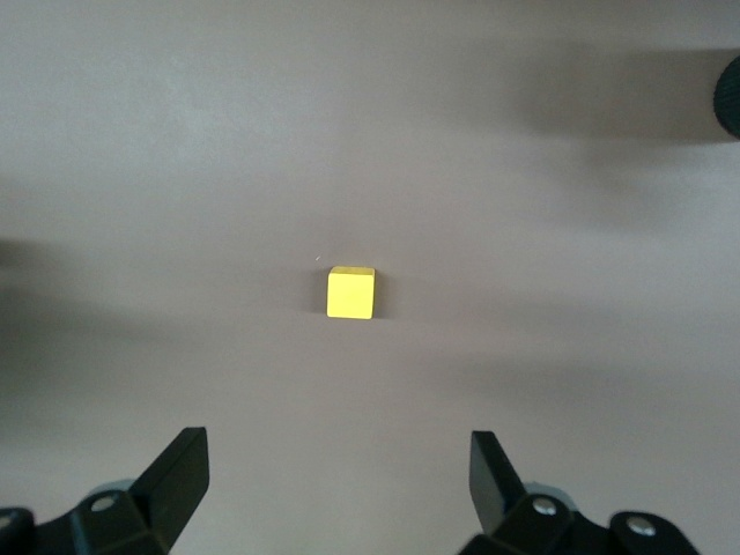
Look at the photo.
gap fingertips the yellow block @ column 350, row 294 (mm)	326
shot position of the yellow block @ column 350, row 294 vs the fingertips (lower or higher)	higher
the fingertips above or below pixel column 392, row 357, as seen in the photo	below
